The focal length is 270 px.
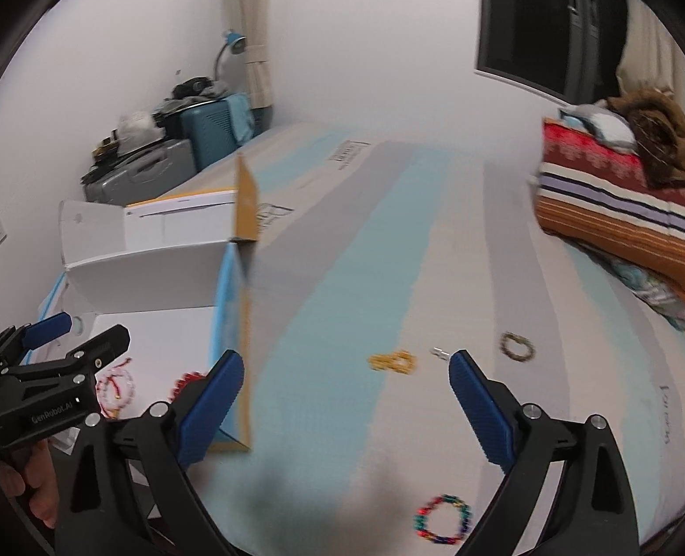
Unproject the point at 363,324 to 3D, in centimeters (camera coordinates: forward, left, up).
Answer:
(38.6, -3.1, -6.6)

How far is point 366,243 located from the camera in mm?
544

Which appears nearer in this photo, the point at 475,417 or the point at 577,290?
the point at 475,417

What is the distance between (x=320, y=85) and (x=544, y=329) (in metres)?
1.28

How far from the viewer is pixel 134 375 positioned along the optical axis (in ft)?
0.94

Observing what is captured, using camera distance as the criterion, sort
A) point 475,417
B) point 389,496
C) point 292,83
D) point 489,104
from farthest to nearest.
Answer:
1. point 292,83
2. point 489,104
3. point 389,496
4. point 475,417

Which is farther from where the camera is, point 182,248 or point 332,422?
point 182,248

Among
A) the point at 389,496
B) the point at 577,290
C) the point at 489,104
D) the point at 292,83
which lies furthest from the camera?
the point at 292,83

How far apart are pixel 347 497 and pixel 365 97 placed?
1320mm

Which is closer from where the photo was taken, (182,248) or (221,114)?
(182,248)

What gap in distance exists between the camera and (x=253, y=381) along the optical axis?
1.021ft

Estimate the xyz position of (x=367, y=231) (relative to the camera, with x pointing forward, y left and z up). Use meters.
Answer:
(0.581, -0.055, 0.100)

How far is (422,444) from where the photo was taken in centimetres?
25.4

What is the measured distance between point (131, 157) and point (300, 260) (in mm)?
825

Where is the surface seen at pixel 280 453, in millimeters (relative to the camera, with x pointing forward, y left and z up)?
(247, 69, -193)

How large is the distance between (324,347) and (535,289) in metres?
0.44

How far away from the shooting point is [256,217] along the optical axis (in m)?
0.51

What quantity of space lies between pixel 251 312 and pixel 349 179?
580 mm

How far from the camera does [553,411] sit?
0.26 metres

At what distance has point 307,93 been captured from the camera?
108.1 cm

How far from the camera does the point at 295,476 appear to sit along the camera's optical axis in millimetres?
228

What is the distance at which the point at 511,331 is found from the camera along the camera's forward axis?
37.6 cm

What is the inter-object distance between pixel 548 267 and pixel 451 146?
29.16 inches
